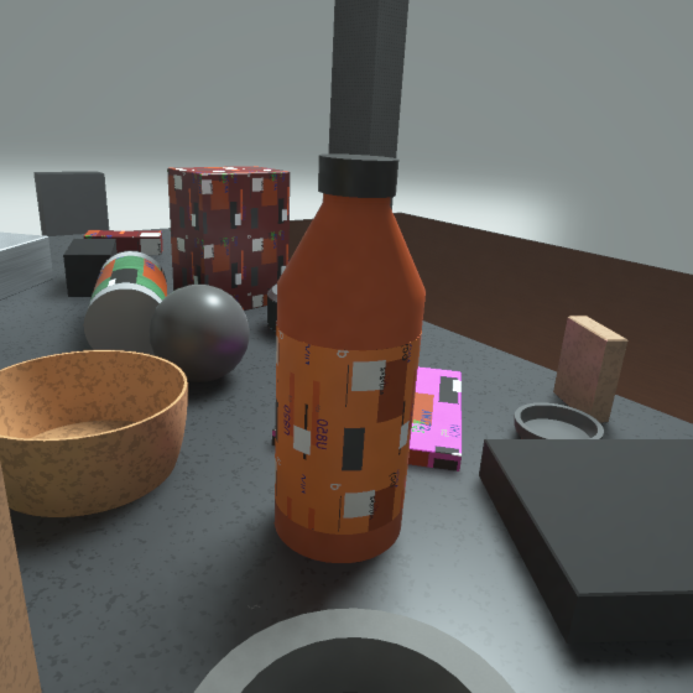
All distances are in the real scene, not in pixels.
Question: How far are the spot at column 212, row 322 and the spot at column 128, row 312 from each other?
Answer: 8.2 centimeters

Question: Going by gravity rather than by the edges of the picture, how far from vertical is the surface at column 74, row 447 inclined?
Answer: 1 degree

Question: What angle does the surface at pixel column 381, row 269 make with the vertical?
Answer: 28 degrees

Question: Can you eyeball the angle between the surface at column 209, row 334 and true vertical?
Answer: 18 degrees

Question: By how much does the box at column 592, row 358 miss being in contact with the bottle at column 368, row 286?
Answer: 16.5 centimeters

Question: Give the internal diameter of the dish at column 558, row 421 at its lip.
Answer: 4.5 centimeters

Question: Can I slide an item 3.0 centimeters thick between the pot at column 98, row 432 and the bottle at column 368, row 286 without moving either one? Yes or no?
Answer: Yes

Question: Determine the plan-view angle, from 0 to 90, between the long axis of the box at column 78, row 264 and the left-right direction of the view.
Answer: 74 degrees

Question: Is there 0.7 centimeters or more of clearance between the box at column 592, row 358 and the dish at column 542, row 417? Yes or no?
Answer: Yes

